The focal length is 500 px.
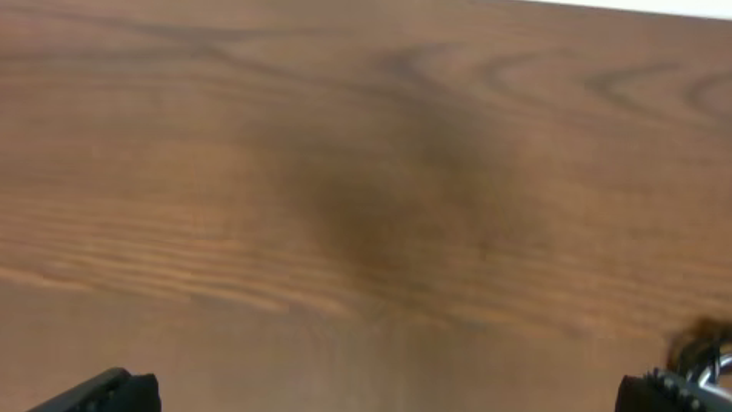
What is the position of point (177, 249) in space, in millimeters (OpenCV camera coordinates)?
(-156, 37, 422)

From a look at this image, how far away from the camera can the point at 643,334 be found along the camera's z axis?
1.259 feet

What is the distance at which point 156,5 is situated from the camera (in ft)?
1.730

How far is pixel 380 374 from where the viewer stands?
0.378 meters

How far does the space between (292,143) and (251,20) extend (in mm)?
152

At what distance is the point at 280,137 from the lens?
0.463 m

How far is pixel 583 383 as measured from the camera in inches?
14.58

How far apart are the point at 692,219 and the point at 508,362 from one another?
21.2 centimetres

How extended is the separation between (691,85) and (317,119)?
1.205ft

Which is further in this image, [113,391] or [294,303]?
[294,303]

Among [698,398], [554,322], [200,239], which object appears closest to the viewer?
[698,398]

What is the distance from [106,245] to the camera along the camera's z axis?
0.424 metres

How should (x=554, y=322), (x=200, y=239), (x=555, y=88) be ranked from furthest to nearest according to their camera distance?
(x=555, y=88) > (x=200, y=239) > (x=554, y=322)

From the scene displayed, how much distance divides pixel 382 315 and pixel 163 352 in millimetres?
171

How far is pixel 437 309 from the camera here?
0.396 m

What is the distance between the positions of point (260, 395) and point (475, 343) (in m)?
0.169

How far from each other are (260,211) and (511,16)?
323 mm

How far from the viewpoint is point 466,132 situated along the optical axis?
460mm

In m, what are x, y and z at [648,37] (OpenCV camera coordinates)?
(0.290, -0.173, 0.501)

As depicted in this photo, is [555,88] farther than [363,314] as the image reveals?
Yes

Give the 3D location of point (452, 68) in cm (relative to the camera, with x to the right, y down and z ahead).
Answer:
(8.5, -13.4, 49.0)

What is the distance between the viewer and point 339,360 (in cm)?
38.3

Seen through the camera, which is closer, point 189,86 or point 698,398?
point 698,398
